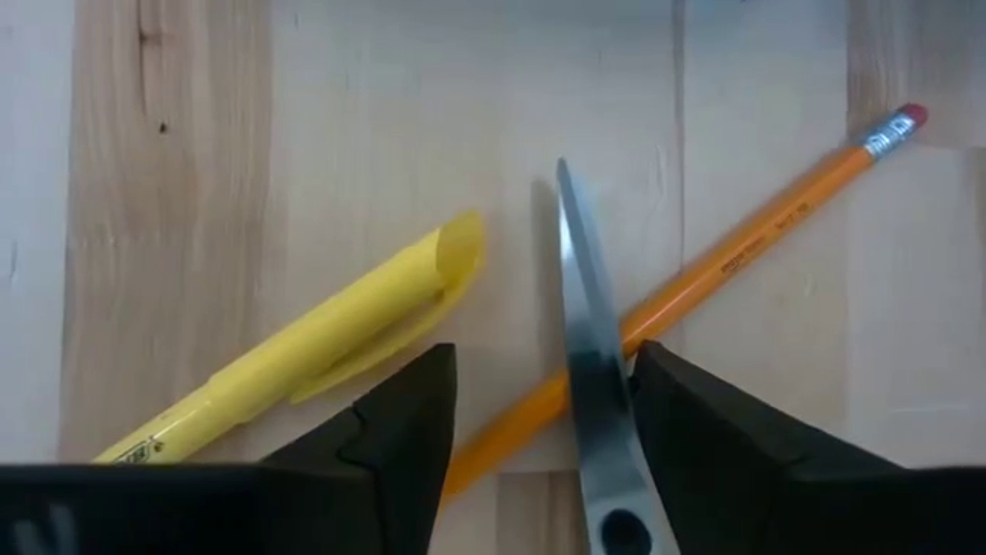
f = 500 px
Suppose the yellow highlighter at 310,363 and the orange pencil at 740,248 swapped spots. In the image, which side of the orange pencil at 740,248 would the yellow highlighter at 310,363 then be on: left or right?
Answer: right
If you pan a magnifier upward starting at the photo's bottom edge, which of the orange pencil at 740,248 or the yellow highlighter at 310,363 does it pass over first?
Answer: the yellow highlighter
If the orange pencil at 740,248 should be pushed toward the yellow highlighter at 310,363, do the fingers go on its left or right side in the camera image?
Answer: right
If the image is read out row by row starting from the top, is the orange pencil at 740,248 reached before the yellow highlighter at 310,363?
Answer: yes
